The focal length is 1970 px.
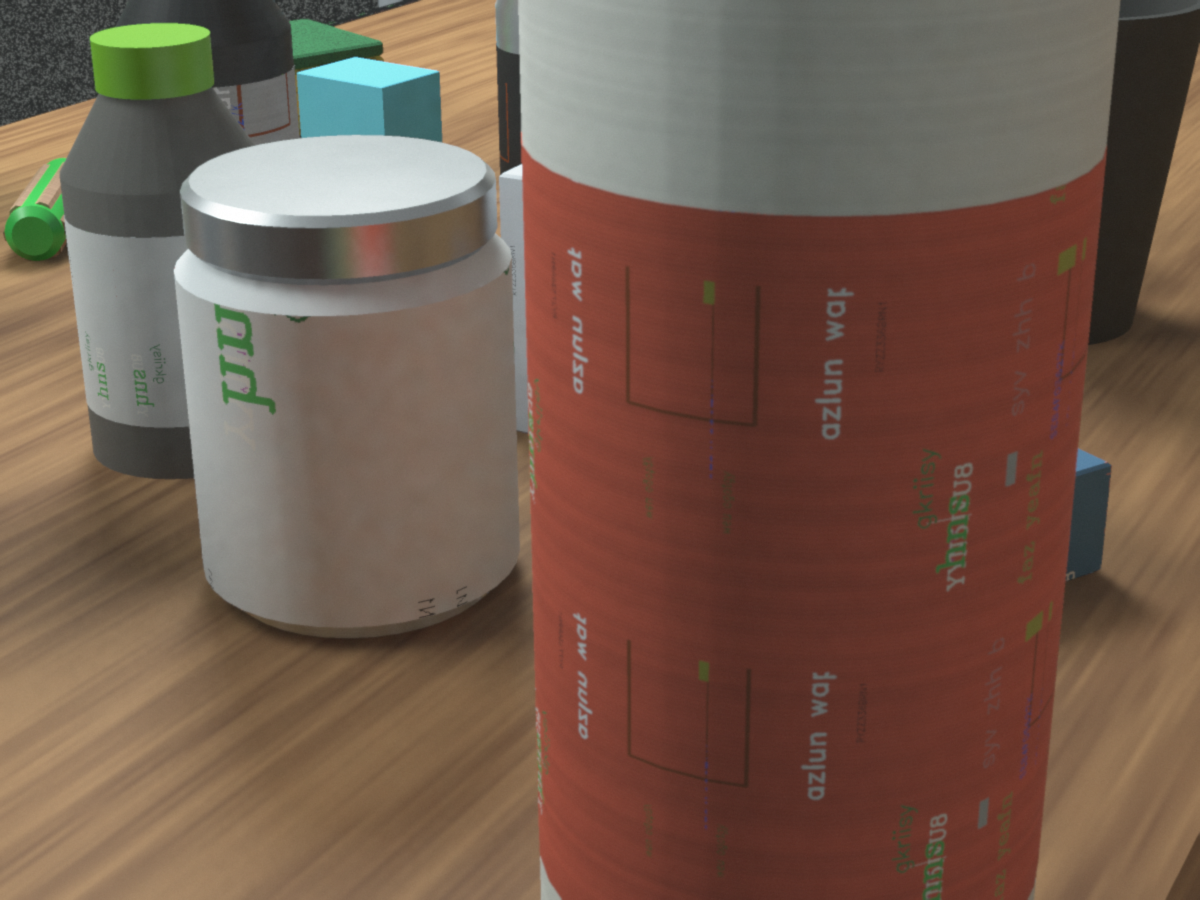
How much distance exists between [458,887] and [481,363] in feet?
0.397

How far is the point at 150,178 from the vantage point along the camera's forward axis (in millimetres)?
493

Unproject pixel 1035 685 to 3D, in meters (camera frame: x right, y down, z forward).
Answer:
(0.059, 0.032, 0.268)

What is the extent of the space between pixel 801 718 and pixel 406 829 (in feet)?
0.471

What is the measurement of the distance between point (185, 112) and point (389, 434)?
0.423 ft

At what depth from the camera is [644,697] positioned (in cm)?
25.9

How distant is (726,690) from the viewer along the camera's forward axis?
0.252 meters

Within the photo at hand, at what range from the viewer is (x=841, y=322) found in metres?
0.230

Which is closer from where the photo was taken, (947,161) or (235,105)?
(947,161)

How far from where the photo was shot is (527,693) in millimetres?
421

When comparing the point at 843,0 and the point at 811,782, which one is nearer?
the point at 843,0

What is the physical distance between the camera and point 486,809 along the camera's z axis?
381 millimetres

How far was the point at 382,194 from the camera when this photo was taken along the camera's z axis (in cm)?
41.7

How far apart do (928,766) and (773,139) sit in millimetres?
87

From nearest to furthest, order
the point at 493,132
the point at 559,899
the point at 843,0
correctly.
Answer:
the point at 843,0
the point at 559,899
the point at 493,132

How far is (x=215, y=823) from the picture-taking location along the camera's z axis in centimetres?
37.7

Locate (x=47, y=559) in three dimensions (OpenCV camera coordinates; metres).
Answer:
(-0.135, 0.027, 0.481)
